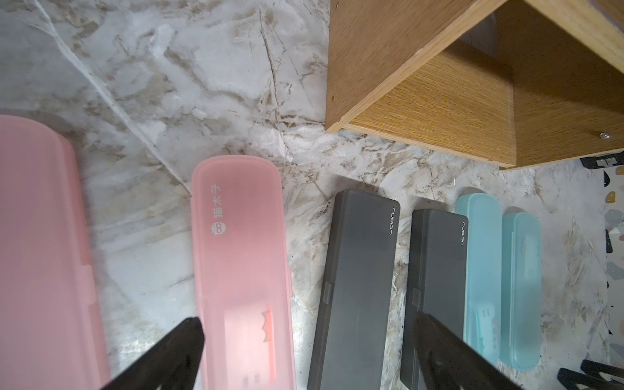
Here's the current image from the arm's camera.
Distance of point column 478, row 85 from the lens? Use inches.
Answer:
11.9 in.
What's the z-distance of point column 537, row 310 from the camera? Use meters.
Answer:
0.343 m.
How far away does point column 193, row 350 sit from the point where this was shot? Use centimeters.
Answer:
8.8 cm.
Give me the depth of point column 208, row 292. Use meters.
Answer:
0.171 m.
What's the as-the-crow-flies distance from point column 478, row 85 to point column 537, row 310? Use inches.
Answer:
13.3 in.
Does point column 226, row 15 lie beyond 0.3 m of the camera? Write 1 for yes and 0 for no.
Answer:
0
